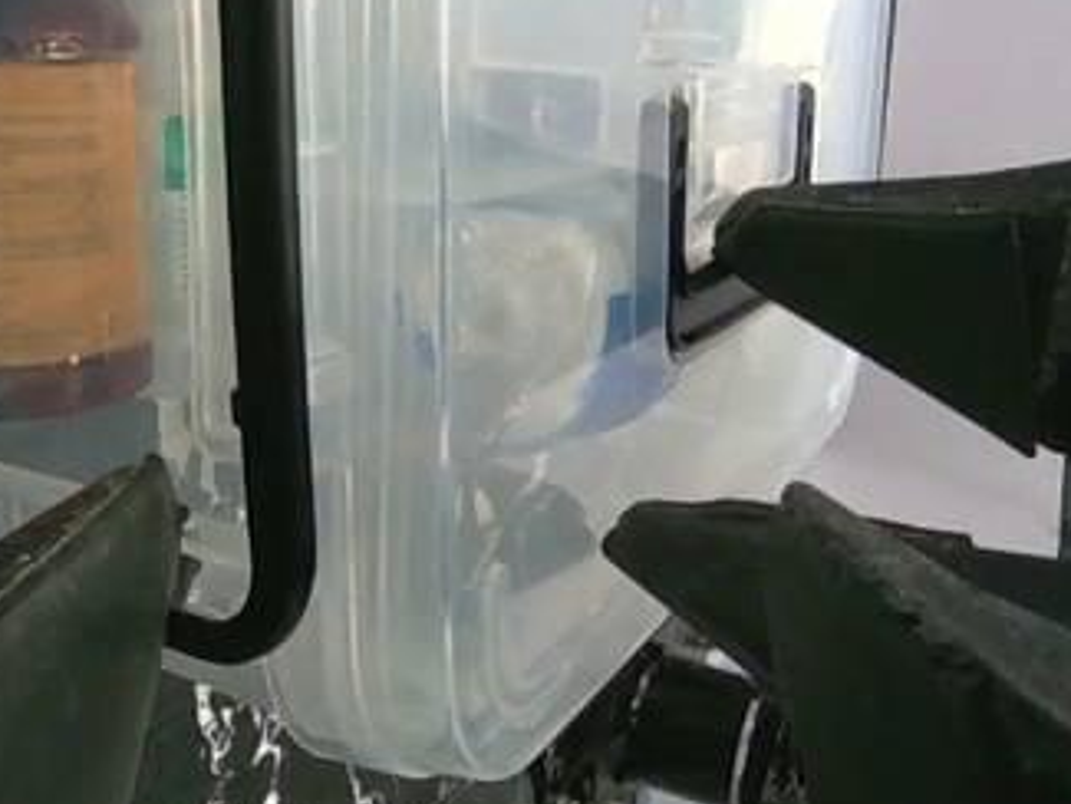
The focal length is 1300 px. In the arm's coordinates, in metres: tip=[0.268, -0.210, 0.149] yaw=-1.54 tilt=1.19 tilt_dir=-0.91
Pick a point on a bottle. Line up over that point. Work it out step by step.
Bottle: at (1, 44)
Where the gripper would land: (439, 494)
Gap right in the image ≈ 0.024 m (measured parallel to the ground, though from here the point appears left of the landing spot)
Gap up in the image ≈ 0.047 m
Image right, in the arm's axes = (cos(yaw), sin(yaw)) = (cos(-1.54), sin(-1.54)) = (0.031, -1.000)
Image up, in the arm's axes = (-sin(yaw), cos(yaw)) = (1.000, 0.031)
Move = gap right * image right + gap up * image up = 0.024 * (0.031, -1.000) + 0.047 * (1.000, 0.031) = (0.048, -0.023) m
Target = tip + move = (0.268, -0.210) + (0.048, -0.023) = (0.316, -0.233) m
Distance to move = sqrt(0.048^2 + (-0.023)^2) = 0.053 m
Already lined up (within 0.02 m)? 0.053 >= 0.02, so no
